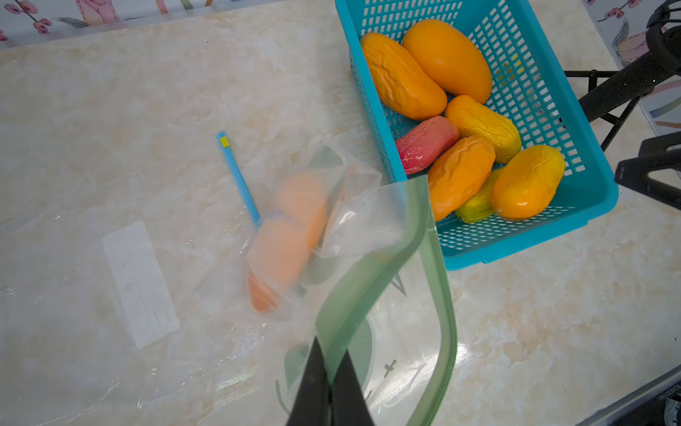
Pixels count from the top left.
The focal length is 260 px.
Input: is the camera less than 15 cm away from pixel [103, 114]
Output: no
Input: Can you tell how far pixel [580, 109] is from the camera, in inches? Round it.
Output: 13 in
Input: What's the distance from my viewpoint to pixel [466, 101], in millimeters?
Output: 365 mm
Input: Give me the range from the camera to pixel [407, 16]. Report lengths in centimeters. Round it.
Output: 37 cm
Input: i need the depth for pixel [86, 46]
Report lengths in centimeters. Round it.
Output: 35 cm
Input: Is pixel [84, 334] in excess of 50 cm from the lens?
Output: no
